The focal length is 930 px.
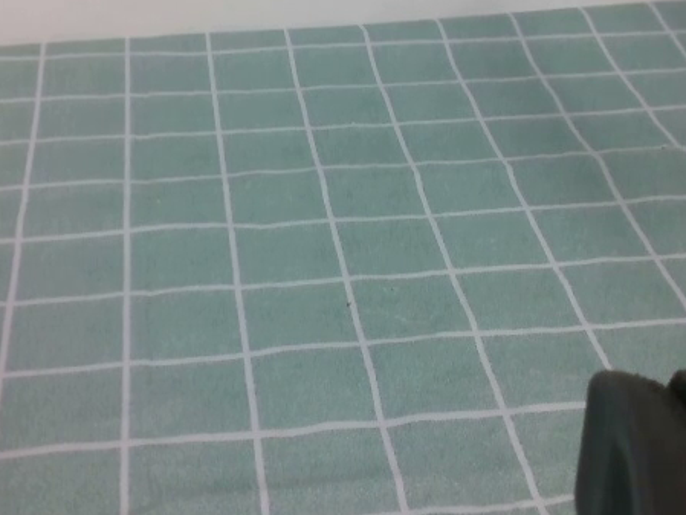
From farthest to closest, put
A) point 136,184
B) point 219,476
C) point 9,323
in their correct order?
1. point 136,184
2. point 9,323
3. point 219,476

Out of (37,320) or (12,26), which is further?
(12,26)

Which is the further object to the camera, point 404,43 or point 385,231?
point 404,43

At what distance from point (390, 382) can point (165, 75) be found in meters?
0.270

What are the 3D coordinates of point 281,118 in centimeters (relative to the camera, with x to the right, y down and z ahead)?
(-3.5, -8.1, 53.4)

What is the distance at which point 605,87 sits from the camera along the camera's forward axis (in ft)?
1.857

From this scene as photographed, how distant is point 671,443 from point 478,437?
28.8 cm

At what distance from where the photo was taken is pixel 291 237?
1.512 feet

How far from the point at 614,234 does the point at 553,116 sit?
10.3 centimetres

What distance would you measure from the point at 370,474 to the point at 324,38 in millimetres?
328

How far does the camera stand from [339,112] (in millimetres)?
541

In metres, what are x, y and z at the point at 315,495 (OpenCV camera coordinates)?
(-0.011, 0.091, 0.356)

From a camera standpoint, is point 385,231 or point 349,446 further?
point 385,231

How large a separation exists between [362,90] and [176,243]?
0.167 m

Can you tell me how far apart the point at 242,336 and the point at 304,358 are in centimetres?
3.1

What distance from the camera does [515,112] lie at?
54.6 cm

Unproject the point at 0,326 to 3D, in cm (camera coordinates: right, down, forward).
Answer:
(-15.3, 3.1, 41.4)

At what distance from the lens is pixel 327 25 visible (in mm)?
608

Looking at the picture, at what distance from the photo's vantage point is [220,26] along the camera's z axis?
0.596m

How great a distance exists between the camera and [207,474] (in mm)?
361

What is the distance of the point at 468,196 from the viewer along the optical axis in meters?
0.488

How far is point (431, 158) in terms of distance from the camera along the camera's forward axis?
511 millimetres

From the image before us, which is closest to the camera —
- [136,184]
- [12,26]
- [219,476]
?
[219,476]
